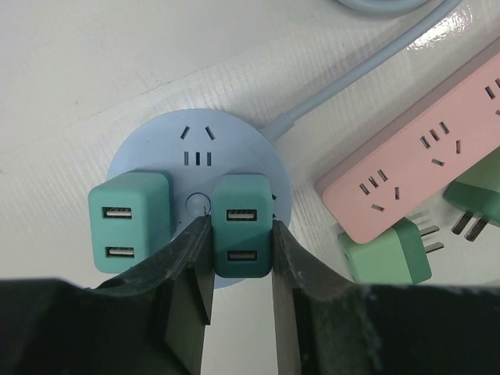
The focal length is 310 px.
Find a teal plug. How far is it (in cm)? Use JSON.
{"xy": [129, 206], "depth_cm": 13.2}
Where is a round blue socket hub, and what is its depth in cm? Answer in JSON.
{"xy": [197, 144], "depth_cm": 16.2}
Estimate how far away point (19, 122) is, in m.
0.187
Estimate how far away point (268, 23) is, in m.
0.176
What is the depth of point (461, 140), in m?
0.165
